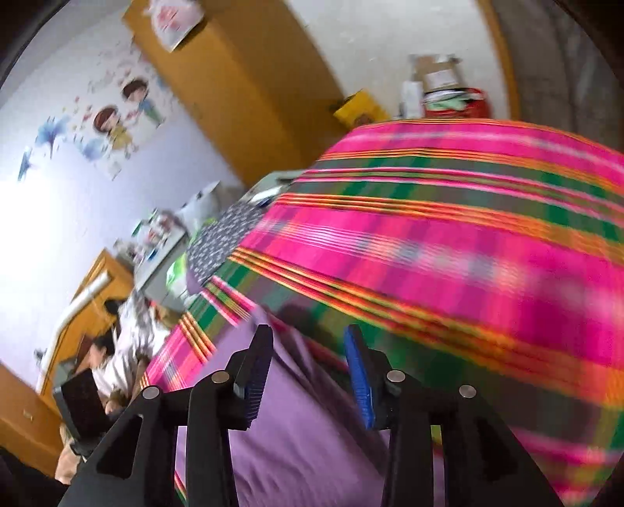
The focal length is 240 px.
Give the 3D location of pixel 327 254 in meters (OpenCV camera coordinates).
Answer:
(0.019, -0.016, 0.283)

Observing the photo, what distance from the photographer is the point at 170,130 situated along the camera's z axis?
1.27 m

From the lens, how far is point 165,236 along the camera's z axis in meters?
1.23

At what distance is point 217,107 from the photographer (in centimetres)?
96.3

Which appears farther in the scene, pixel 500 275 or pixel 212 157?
pixel 212 157

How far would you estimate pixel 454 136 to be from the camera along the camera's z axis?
1.031 ft

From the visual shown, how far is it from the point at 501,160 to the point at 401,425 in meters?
0.36

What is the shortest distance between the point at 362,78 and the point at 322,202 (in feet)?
4.01

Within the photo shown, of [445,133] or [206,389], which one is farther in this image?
[445,133]

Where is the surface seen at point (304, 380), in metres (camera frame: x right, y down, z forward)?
(-0.005, 0.082, 0.164)

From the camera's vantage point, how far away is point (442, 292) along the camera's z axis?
0.601 ft

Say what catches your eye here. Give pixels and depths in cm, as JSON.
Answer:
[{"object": "garment", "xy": [312, 449], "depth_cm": 13.1}, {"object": "plaid blanket", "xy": [468, 254], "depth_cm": 19.0}, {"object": "person", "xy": [117, 363], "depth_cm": 75.1}]

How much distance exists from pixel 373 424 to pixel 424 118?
550mm

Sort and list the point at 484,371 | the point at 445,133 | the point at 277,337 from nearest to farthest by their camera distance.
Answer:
the point at 484,371
the point at 277,337
the point at 445,133

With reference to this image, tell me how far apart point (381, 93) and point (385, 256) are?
1.31 metres

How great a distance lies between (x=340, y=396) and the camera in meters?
0.15

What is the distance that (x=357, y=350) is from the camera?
0.308ft

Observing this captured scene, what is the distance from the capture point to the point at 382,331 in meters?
0.19
